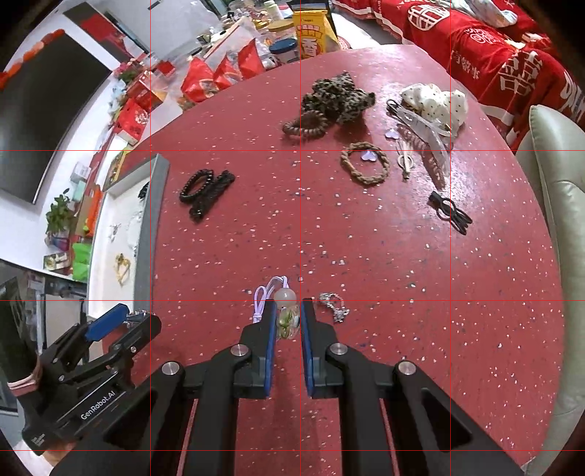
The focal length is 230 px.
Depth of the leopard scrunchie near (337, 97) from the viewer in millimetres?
231 mm

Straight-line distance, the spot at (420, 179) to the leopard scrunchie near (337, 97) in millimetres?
143 mm

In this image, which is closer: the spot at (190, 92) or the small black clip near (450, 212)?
the small black clip near (450, 212)

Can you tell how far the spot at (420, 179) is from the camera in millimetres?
205 mm

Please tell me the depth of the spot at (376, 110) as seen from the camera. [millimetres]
245 mm

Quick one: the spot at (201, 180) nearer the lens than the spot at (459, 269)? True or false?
false

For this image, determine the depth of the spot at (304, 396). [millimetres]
189 mm

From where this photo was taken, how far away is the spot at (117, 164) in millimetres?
1337 mm

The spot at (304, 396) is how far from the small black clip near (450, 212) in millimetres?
235 mm

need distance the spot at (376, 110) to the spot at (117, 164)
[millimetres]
1914 mm

